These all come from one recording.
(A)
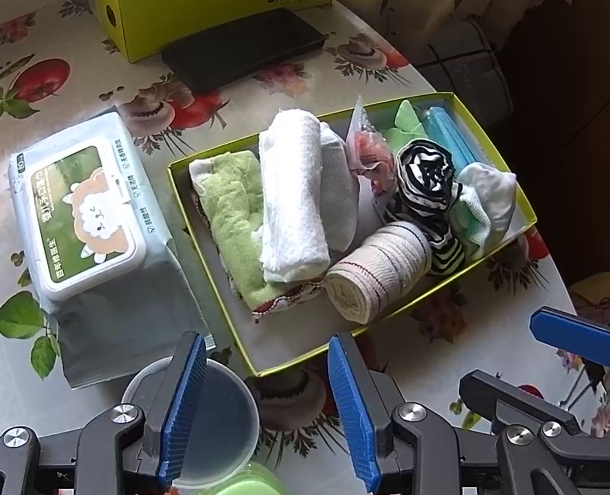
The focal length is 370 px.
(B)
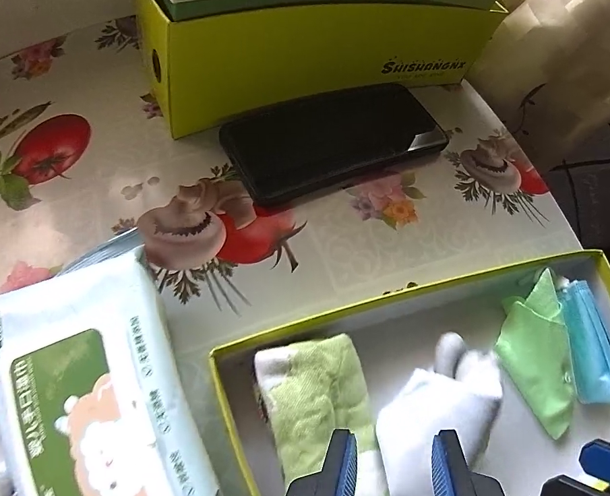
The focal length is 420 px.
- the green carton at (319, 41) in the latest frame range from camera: 262 millimetres
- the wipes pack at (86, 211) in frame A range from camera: 180 millimetres
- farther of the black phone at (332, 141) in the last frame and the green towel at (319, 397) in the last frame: the black phone
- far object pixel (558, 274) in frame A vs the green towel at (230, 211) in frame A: pixel (558, 274) in frame A
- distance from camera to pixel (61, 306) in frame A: 164 millimetres
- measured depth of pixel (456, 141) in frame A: 301 millimetres
